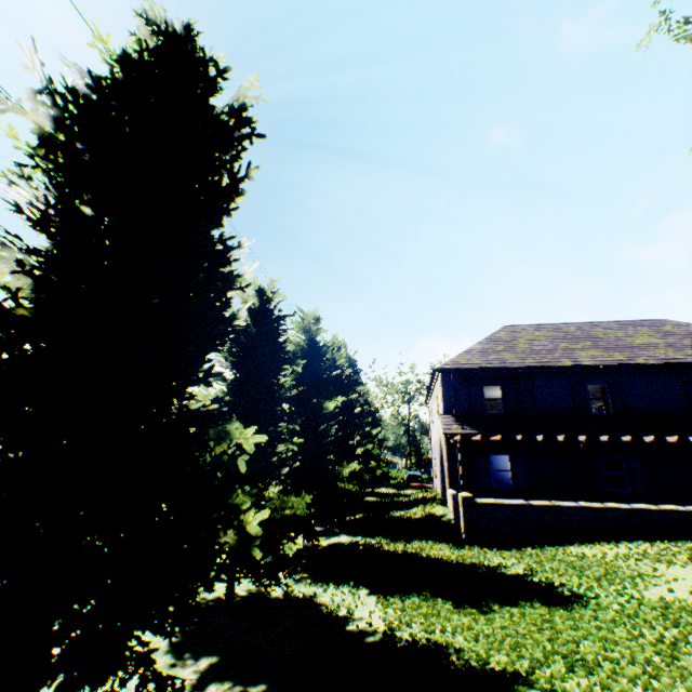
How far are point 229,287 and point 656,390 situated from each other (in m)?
20.6

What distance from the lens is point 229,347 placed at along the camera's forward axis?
10.0 m

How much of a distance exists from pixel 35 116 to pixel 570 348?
903 inches

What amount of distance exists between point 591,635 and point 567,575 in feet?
10.4

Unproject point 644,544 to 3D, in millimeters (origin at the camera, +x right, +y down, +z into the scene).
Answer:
(9079, 6026, 10508)

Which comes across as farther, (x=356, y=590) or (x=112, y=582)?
(x=356, y=590)

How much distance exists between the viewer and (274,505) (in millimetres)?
10141

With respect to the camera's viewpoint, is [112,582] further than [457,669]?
No

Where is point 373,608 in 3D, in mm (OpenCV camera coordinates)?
(652, 6199, 8180)

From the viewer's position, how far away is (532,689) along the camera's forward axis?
454 centimetres

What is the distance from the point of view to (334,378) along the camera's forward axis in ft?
68.9

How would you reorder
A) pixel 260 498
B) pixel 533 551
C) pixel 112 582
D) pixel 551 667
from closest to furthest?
pixel 112 582, pixel 551 667, pixel 260 498, pixel 533 551

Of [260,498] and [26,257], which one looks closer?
[26,257]

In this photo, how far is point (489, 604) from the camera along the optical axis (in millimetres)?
7230

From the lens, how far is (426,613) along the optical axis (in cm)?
714

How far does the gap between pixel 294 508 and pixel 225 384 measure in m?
4.17

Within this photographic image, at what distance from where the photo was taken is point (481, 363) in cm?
1888

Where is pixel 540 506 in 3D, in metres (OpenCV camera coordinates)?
(6.70, 5.55, 11.95)

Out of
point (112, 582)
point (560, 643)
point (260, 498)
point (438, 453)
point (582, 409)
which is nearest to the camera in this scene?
point (112, 582)

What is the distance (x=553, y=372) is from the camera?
18062mm

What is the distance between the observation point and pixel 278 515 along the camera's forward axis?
9672 millimetres

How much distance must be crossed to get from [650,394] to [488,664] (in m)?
17.6

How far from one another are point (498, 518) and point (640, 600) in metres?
5.66
